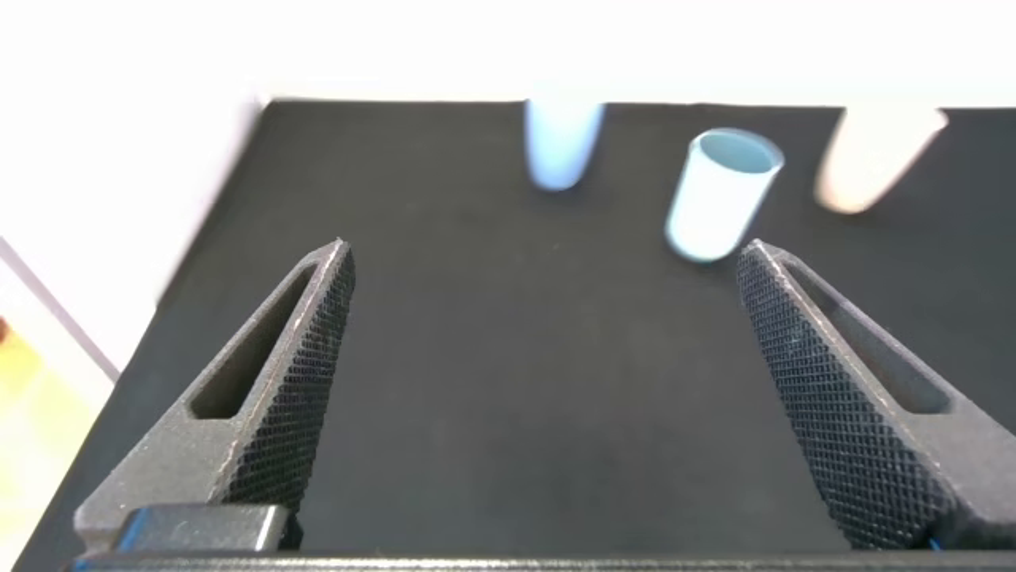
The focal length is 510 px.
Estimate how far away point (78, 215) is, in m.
0.361
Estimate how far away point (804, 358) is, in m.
0.093
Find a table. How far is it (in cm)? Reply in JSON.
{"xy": [475, 350], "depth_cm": 39.4}
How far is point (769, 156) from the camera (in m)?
0.427
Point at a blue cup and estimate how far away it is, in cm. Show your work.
Pixel: (562, 142)
Edges: (525, 140), (593, 143)
Span in pixels = √((593 − 525)² + (143 − 140)²) = 68 px
Physical span ≈ 6.9 cm
Distance from the camera = focal length × physical span / span in pixels = 510 × 6.9 / 68 = 51.8 cm
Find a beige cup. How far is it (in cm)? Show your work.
Pixel: (872, 159)
Edges: (840, 122), (902, 175)
Span in pixels = √((902 − 840)² + (175 − 122)²) = 82 px
Physical span ≈ 7.9 cm
Distance from the camera = focal length × physical span / span in pixels = 510 × 7.9 / 82 = 49.1 cm
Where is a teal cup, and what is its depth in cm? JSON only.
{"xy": [718, 189], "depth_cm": 41.5}
